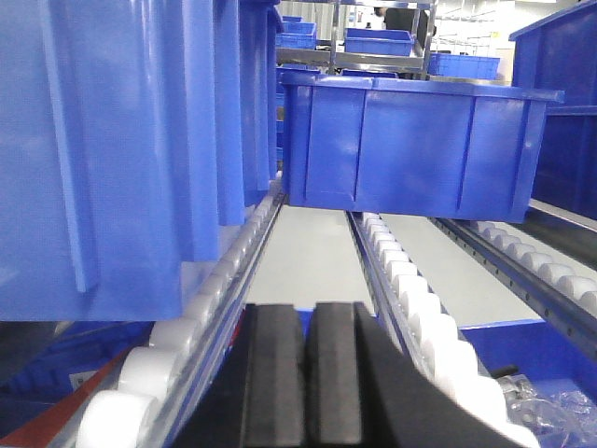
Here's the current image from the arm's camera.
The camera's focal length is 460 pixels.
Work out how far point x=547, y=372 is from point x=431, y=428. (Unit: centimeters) Approx. 102.4 centimeters.
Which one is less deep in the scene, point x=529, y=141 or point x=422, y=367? Point x=422, y=367.
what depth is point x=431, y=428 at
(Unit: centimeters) Approx. 6.4 centimeters.
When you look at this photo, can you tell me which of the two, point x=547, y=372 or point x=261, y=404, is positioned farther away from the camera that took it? Point x=547, y=372.
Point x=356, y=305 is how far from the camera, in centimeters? Approx. 10.5 centimeters.
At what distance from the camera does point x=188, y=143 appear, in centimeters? Approx. 22.1 centimeters.
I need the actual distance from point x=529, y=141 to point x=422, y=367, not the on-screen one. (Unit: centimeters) Approx. 40.7 centimeters.
